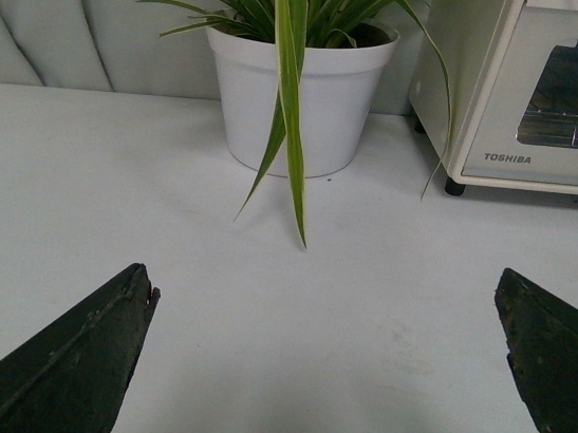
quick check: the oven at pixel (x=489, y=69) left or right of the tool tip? right
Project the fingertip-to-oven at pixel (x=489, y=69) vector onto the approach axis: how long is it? 24.1 centimeters
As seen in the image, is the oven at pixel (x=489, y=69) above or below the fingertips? above
